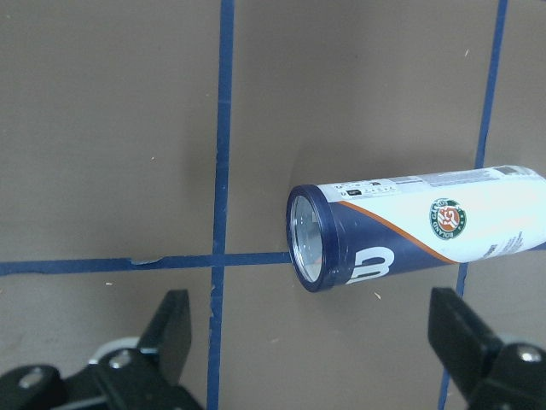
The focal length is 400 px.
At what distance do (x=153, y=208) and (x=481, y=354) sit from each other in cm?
23.9

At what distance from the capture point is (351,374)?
1.226ft

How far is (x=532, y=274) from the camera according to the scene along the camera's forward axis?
0.421 meters

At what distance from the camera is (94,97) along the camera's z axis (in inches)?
10.51

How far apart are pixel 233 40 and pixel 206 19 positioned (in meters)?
0.023

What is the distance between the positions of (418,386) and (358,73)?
30.9cm

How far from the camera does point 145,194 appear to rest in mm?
288

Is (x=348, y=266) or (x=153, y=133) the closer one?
(x=348, y=266)

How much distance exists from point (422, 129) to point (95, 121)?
26.1 cm

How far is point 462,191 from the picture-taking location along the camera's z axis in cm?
29.4

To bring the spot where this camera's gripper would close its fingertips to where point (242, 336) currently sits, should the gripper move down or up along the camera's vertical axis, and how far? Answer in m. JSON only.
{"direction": "down", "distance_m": 0.072}

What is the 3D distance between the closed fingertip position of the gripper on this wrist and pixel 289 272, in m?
0.177

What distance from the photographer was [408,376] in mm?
395

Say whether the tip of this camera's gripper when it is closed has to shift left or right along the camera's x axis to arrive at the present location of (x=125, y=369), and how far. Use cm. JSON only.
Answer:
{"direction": "left", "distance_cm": 4.9}

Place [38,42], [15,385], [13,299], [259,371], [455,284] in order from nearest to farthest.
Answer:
[15,385]
[38,42]
[13,299]
[259,371]
[455,284]

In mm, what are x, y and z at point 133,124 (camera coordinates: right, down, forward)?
(-102, -55, 277)

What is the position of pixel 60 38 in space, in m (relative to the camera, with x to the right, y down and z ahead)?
(-0.141, -0.106, 0.255)

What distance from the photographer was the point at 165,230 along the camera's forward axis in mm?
297

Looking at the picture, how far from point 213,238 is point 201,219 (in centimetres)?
1.8

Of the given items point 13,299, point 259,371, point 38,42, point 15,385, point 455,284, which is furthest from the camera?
point 455,284

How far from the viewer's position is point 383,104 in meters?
0.332

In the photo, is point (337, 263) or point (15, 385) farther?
point (337, 263)

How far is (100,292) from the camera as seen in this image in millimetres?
291

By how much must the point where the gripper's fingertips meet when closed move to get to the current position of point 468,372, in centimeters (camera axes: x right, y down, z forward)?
(4.3, 1.0, -4.6)

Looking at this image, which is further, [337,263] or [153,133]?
[153,133]

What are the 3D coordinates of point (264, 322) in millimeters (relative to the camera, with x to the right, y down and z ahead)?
(-13, 100, 336)

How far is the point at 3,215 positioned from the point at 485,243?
33.8 cm
